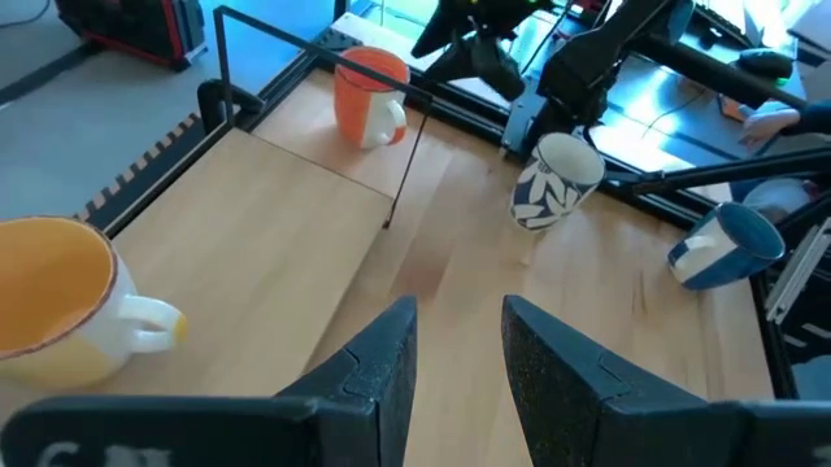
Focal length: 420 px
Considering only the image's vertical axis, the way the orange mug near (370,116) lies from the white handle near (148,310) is up.
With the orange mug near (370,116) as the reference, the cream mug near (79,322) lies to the left in the picture.
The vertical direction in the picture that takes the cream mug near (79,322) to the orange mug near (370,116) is up.
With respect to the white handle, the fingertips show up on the right side of the frame.
